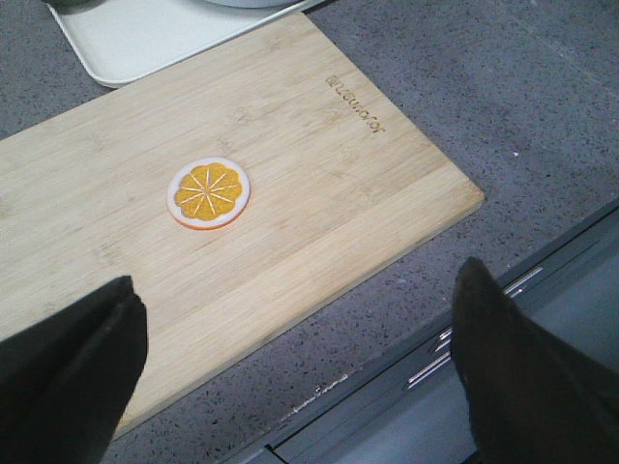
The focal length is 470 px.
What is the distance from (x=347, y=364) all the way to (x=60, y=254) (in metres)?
0.20

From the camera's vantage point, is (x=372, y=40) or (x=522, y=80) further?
(x=372, y=40)

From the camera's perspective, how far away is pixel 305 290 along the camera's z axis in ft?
0.97

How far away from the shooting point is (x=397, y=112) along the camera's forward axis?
37.0cm

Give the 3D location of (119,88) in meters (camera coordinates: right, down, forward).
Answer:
(-0.155, -0.099, 0.388)

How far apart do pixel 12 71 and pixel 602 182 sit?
48.6cm

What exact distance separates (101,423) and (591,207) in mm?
332

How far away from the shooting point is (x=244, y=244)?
1.029 ft

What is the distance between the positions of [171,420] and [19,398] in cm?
23.0

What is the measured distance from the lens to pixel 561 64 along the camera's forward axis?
396 millimetres

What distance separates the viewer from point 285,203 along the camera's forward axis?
1.080 ft

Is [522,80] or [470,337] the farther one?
[522,80]

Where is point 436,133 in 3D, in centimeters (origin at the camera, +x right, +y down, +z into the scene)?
(9.6, -5.8, 36.2)

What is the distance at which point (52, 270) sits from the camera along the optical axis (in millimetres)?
306

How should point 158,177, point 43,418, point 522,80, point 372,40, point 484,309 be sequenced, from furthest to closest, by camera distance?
1. point 372,40
2. point 522,80
3. point 158,177
4. point 484,309
5. point 43,418

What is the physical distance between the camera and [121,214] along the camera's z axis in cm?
32.6

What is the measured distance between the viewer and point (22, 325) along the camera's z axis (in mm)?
287

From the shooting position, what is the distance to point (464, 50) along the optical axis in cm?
40.8

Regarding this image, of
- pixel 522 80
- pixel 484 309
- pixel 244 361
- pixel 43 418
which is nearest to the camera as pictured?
pixel 43 418

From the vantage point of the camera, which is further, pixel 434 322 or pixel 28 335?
pixel 434 322

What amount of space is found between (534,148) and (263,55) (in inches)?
9.01

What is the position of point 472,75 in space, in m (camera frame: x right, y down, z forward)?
(0.133, -0.111, 0.393)
